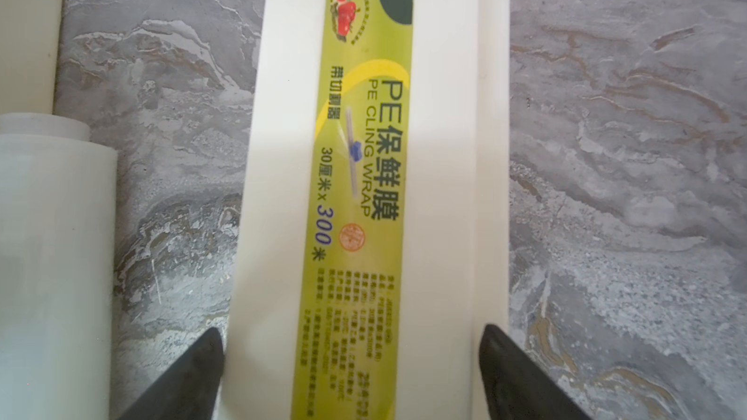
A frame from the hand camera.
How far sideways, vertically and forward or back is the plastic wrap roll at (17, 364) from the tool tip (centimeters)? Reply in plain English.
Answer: Move 15.1 cm to the left, 5.0 cm down and 2.5 cm forward.
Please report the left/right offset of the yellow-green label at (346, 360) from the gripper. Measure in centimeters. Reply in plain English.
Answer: For the yellow-green label: 0.3 cm to the left.
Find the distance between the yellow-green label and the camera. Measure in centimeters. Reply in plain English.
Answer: 8.9 cm, roughly.
